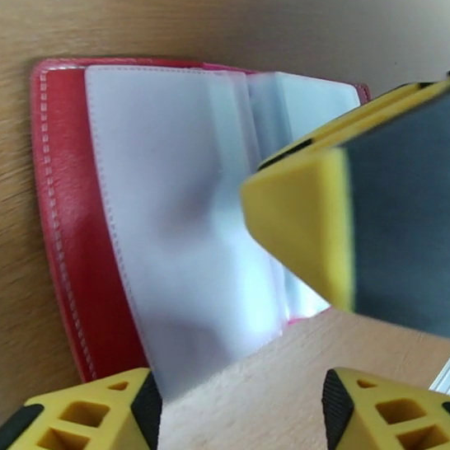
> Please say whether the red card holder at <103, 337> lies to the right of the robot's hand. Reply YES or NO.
NO
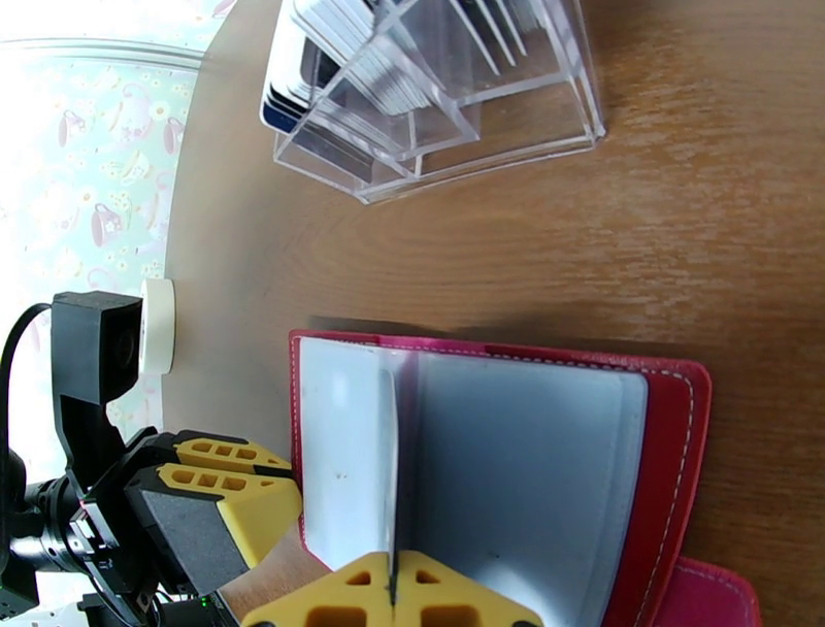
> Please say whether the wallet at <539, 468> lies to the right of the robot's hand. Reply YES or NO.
YES
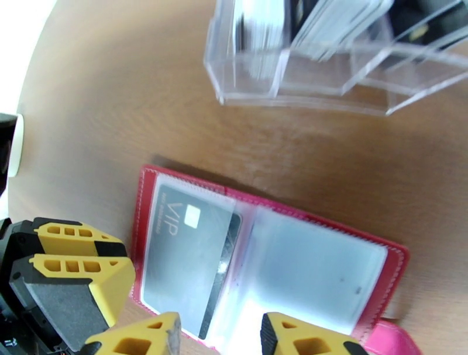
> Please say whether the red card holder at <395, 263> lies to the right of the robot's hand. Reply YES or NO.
YES
